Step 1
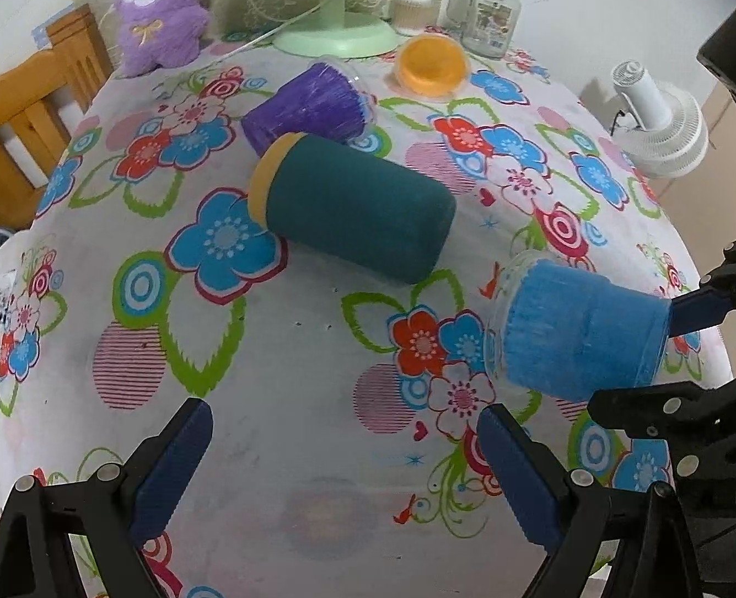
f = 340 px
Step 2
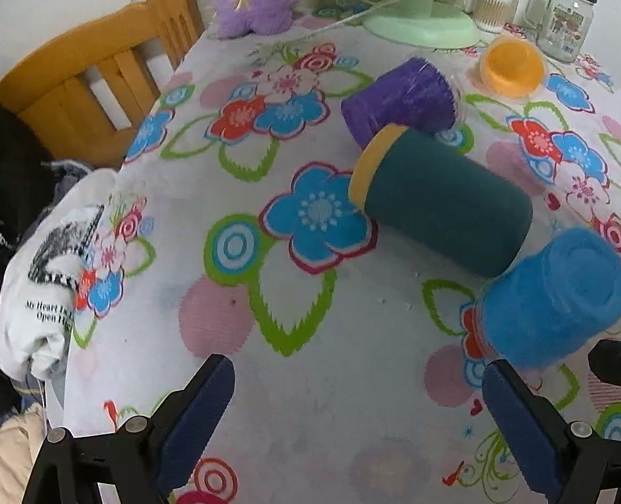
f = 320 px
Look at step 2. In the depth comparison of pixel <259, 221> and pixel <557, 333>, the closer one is pixel <557, 333>.
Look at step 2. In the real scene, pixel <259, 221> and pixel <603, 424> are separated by 0.299 metres, point to point.
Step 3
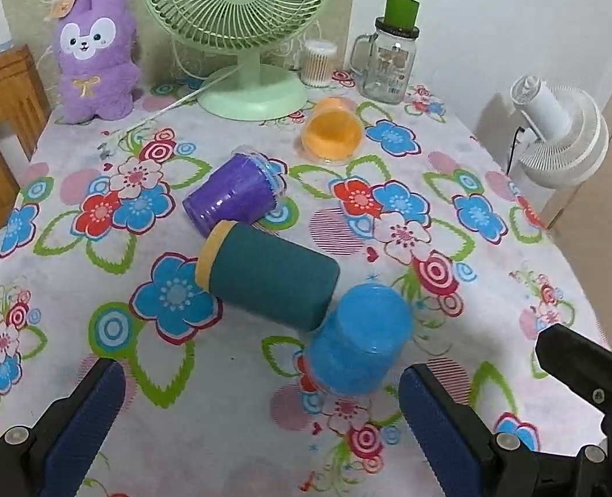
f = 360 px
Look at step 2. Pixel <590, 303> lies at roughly 0.100 metres from the camera.
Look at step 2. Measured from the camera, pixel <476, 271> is 0.180 metres away.
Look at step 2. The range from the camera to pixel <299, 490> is 0.151 metres.
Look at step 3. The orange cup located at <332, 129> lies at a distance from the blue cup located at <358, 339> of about 0.298 metres.
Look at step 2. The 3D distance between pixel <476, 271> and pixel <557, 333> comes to 0.072 metres.
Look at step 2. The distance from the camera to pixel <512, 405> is 0.077 metres.
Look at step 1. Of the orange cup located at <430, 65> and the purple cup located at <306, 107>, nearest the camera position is the purple cup.
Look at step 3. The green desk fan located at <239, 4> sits 0.316 metres from the camera.
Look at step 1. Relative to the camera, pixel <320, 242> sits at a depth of 0.184 metres.
